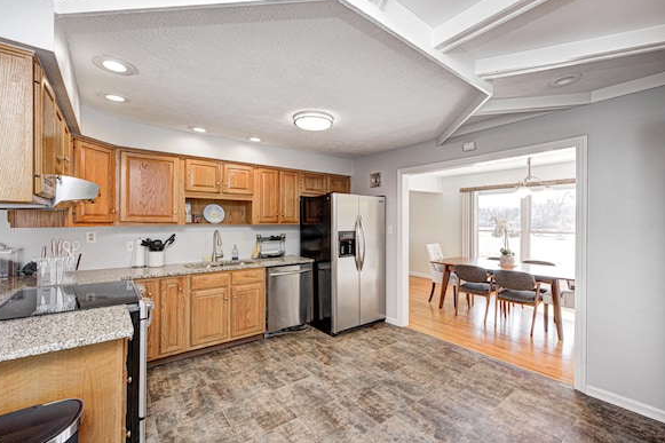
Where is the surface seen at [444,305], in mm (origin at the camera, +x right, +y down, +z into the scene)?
(1869, 1394, 4986)

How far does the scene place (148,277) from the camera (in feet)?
8.99

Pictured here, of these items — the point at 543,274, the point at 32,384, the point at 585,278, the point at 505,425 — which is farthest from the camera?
the point at 543,274

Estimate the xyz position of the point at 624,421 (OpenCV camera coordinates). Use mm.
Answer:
(2021, 1387, 2069)

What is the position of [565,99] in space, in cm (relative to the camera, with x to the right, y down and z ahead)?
(187, -98, 238)

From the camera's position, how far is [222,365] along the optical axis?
2.86 metres

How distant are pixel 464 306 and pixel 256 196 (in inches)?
147

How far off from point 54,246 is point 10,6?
163cm

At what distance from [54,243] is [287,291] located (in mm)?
2173

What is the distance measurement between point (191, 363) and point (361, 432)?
1.82 meters

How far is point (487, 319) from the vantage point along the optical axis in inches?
167

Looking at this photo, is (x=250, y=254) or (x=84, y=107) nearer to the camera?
(x=84, y=107)

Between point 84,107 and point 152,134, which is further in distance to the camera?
point 152,134

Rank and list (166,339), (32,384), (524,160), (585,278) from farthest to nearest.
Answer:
(524,160) > (166,339) > (585,278) > (32,384)

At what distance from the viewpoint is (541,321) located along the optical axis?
13.9 feet

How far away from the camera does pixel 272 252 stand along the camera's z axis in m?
4.06

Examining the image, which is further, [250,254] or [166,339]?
[250,254]

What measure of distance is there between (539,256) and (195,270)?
19.2 feet

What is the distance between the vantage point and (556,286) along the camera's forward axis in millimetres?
3513

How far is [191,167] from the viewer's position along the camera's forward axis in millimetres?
3301

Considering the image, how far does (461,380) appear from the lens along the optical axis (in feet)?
8.54

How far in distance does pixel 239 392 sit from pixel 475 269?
3253 millimetres

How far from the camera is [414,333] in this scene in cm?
368
